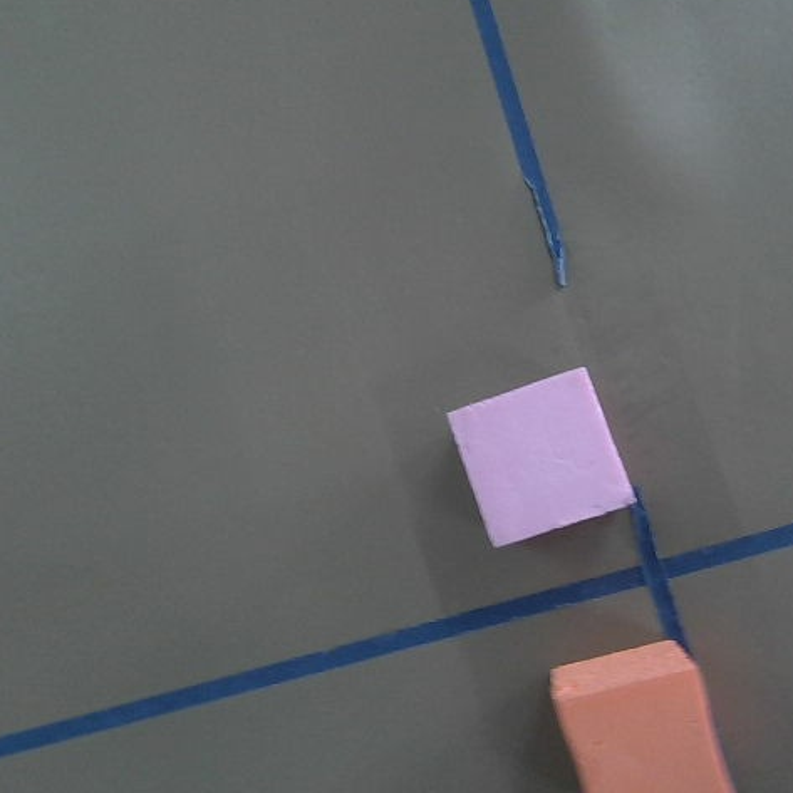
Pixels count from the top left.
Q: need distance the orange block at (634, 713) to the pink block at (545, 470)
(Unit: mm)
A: Best guess: 103 millimetres.
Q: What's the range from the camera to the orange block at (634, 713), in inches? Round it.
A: Maybe 12 inches.
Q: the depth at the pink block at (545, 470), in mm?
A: It's roughly 325 millimetres from the lens.
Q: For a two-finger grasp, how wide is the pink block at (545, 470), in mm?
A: About 61 millimetres across.
